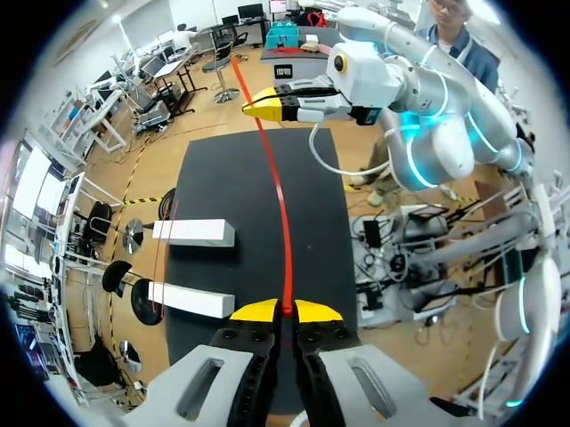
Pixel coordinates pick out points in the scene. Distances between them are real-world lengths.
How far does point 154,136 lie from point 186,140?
0.716 m

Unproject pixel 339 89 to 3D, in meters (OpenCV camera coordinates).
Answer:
(0.065, -0.168, 0.193)

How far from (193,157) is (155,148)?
1799mm

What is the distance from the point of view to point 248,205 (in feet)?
2.194

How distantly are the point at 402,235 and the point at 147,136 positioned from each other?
3.216 metres

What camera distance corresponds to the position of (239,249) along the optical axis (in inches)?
24.23

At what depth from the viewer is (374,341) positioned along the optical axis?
1109 mm

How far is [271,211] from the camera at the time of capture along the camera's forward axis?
65.9 cm

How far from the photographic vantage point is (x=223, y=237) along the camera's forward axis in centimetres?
53.1

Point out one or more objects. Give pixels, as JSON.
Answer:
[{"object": "red rubber band", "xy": [283, 223]}]

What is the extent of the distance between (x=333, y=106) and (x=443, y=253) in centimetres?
114.5

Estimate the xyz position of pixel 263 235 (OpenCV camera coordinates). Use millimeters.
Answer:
(-88, 51, 630)

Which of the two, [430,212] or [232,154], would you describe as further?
[430,212]

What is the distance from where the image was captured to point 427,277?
3.677 feet

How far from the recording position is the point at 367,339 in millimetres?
1119

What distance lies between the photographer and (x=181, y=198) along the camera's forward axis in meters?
0.688

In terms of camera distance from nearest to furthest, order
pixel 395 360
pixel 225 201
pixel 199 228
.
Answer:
pixel 199 228 → pixel 225 201 → pixel 395 360

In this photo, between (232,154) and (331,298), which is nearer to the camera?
(331,298)
